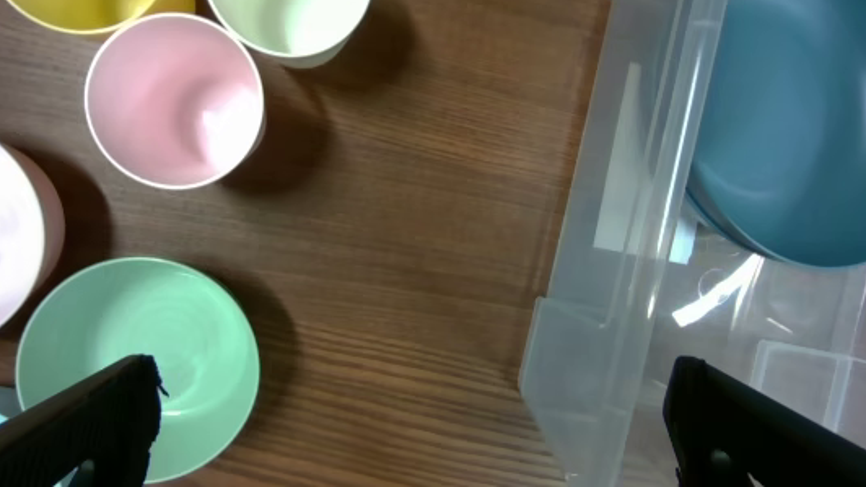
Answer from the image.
(1) If an object sitting exactly at the photo's centre swapped places with the green bowl at (139, 305), which way would that object move, left or right?
Solution: left
(2) Should a rope on the green bowl at (139, 305) be pulled leftwards to centre it in the frame?
Solution: no
